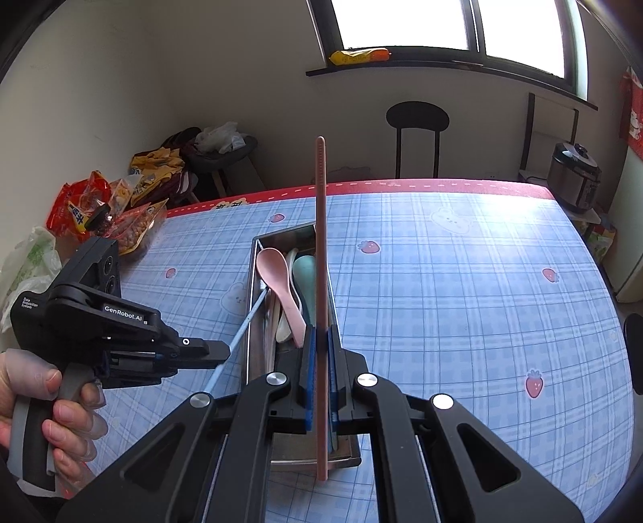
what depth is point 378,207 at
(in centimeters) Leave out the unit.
39.2

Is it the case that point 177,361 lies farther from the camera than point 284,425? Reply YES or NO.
YES

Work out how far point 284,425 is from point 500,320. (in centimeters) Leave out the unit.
26.3

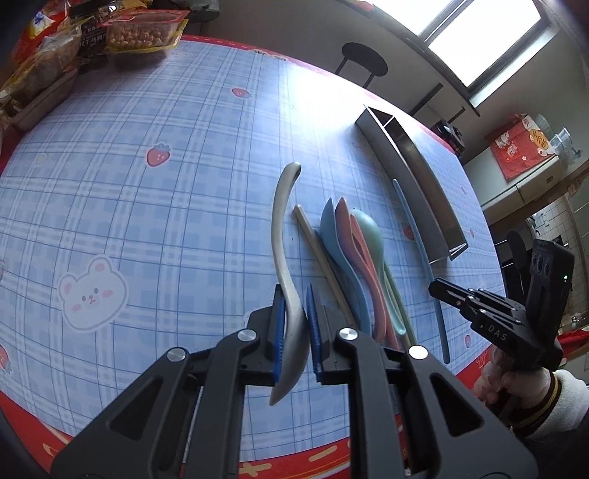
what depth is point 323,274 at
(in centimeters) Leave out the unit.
21.1

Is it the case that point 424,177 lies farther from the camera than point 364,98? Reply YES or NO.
NO

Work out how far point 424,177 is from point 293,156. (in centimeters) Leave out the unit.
25.2

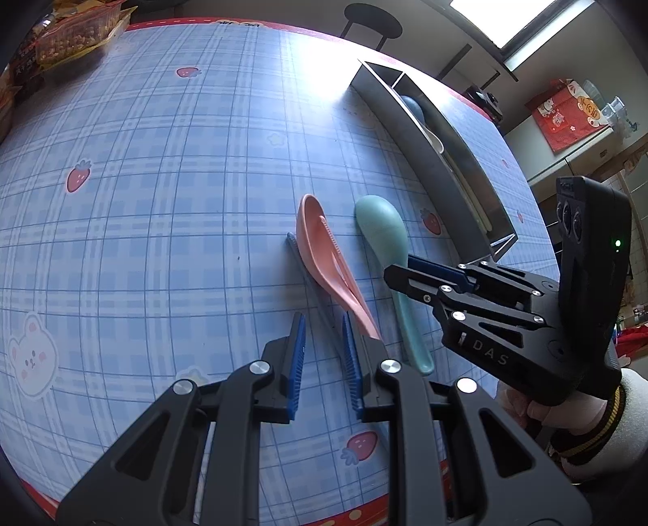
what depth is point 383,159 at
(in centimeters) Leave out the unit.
23.9

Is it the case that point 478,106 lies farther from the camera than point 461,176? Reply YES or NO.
YES

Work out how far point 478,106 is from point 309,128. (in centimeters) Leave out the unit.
130.6

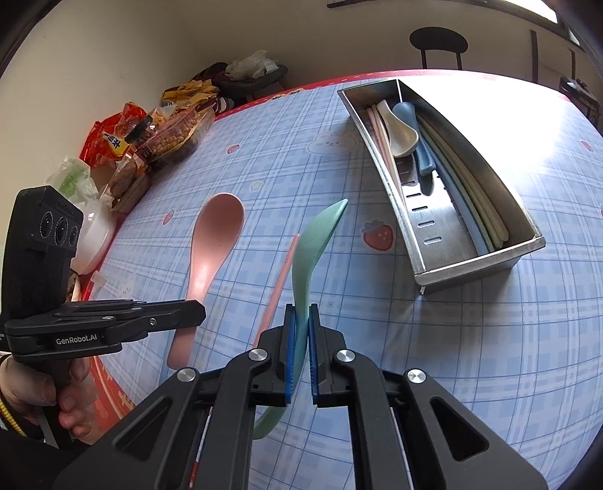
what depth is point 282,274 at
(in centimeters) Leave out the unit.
19.6

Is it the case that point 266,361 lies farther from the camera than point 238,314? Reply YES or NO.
NO

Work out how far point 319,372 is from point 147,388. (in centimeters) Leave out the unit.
23.8

